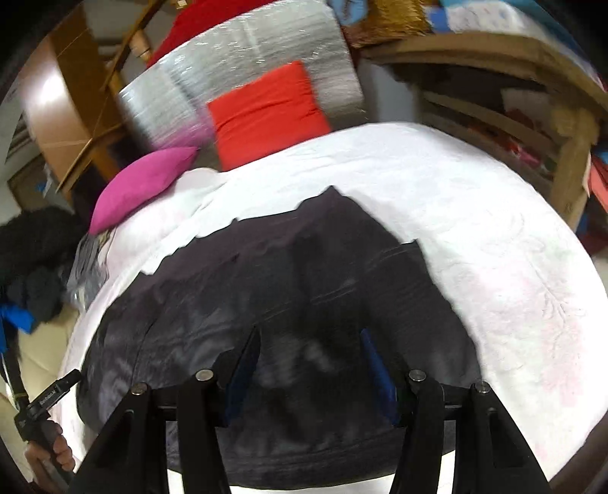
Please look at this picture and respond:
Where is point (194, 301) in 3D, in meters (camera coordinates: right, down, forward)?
(-0.107, 0.032, 0.202)

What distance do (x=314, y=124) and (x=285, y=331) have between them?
0.701 metres

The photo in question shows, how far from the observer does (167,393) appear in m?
0.063

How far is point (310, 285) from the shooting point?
0.607 feet

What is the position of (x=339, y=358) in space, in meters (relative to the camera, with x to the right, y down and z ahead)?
(0.020, 0.055, 0.135)

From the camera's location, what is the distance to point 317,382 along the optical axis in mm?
127

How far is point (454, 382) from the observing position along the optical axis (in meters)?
0.101

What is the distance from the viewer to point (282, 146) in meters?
0.653

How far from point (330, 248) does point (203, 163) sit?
938 mm

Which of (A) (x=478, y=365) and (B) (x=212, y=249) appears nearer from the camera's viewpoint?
(A) (x=478, y=365)

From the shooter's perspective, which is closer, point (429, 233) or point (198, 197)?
point (429, 233)

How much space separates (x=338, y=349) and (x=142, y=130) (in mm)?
1179

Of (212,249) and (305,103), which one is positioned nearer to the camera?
(212,249)

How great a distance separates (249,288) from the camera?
7.39 inches

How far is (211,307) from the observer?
18.3 cm

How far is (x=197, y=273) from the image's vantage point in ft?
0.839

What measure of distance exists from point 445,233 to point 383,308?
0.150 meters
